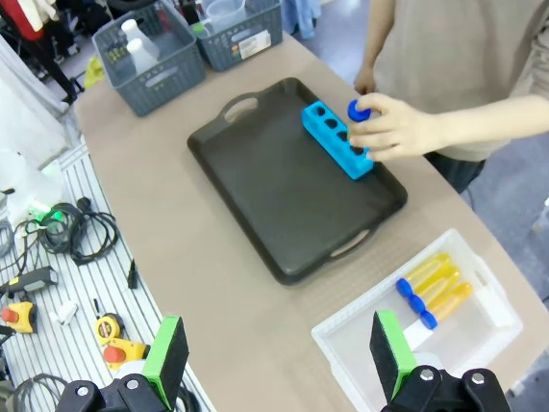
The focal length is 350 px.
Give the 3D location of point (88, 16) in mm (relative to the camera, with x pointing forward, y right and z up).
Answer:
(2329, -1541, 1599)

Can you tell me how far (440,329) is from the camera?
52.6 cm

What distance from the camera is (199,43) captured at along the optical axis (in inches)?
30.18

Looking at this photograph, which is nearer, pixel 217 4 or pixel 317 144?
pixel 317 144

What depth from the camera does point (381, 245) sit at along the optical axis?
60.3cm

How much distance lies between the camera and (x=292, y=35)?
6.622ft

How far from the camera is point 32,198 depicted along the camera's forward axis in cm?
80.9

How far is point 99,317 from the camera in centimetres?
75.5

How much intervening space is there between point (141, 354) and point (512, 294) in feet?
2.502

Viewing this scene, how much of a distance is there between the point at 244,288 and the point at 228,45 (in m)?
0.555

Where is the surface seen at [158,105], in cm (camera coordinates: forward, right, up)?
(80.8, -28.6, 25.0)

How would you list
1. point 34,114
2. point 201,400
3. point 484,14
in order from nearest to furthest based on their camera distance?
1. point 484,14
2. point 201,400
3. point 34,114

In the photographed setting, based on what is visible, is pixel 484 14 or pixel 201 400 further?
pixel 201 400

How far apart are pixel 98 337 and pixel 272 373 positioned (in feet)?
1.416

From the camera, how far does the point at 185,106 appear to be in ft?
2.637

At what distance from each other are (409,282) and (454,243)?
10.2 centimetres

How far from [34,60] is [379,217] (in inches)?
122.78

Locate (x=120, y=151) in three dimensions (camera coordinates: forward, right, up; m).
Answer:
(0.777, -0.369, 0.133)

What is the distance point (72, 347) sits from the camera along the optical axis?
2.397ft

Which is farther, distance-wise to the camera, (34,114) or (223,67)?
(34,114)

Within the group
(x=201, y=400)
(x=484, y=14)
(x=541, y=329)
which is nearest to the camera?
(x=484, y=14)

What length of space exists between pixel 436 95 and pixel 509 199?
126.2cm

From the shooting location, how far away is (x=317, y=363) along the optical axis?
1.755 ft
